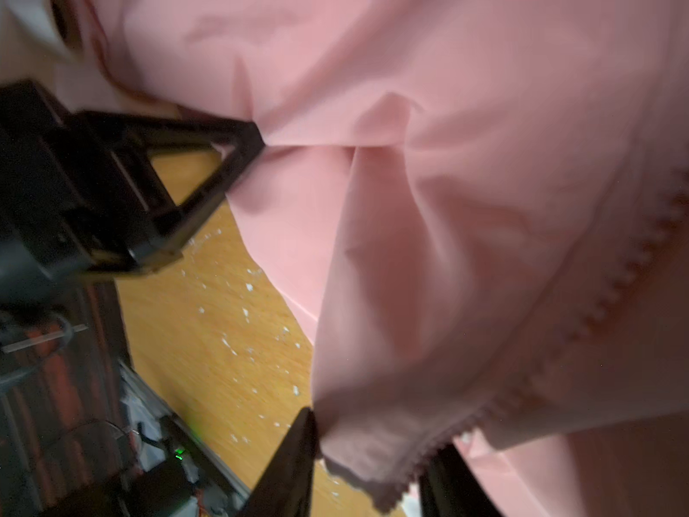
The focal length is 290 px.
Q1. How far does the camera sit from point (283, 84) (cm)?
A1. 13.0 cm or so.

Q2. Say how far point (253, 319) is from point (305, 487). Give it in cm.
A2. Straight line: 19.0 cm.

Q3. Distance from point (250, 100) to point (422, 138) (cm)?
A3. Straight line: 9.4 cm.

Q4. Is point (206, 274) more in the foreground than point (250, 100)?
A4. no

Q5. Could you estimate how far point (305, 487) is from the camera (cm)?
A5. I'd estimate 7.5 cm.

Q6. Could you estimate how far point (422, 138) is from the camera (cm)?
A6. 9.7 cm, roughly.

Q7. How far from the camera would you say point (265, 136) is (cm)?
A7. Looks like 14.7 cm.

